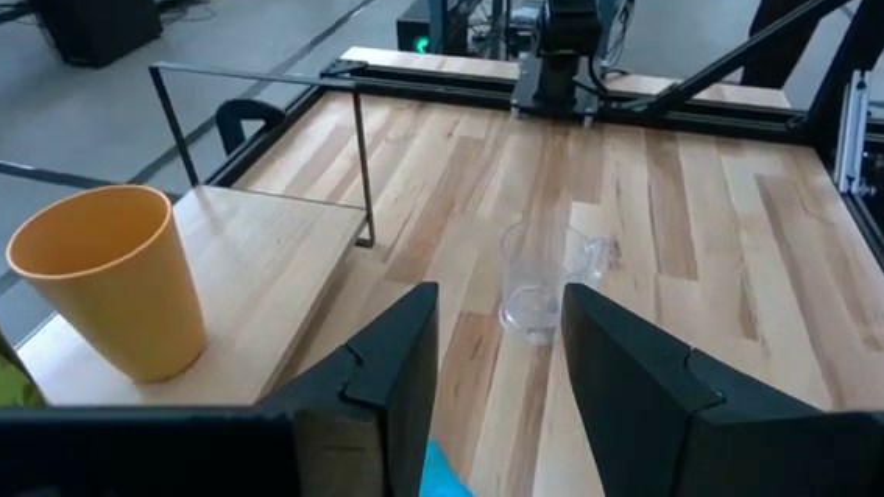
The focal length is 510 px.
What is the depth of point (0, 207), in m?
2.035
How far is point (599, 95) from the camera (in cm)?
76.1
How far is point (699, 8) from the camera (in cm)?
369.1
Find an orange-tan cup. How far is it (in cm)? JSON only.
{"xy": [94, 250], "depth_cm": 33.1}
